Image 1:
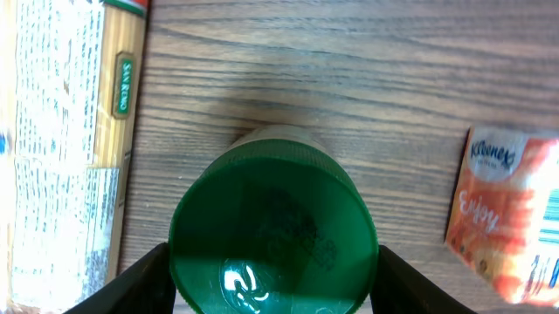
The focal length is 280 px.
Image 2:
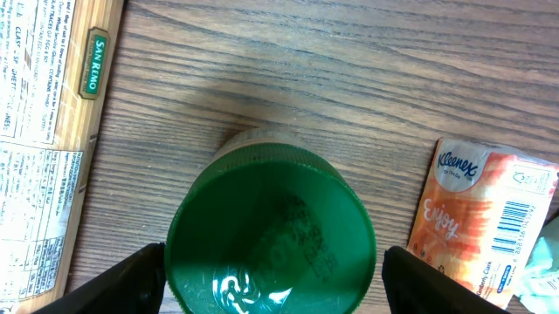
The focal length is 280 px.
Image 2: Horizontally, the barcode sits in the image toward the right.
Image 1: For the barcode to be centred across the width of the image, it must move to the left.
